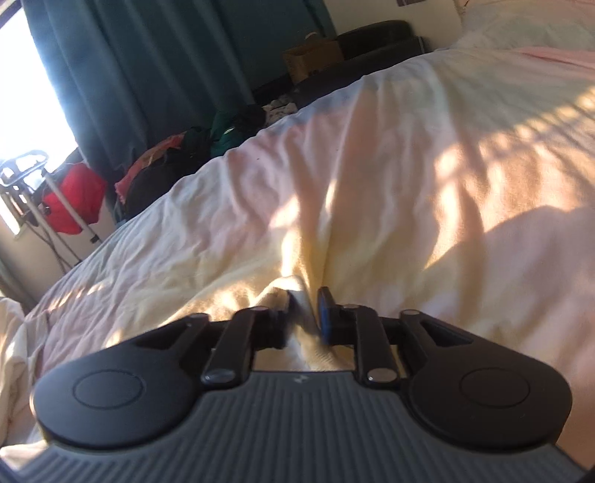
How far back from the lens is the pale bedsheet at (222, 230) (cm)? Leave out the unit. 29.3
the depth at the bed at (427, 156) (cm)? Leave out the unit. 24.3
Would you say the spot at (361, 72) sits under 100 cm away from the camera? Yes.
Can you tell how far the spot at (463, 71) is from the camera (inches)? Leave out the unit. 14.2
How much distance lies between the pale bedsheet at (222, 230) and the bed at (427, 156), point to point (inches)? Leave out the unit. 8.9
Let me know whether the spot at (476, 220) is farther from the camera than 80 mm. Yes.
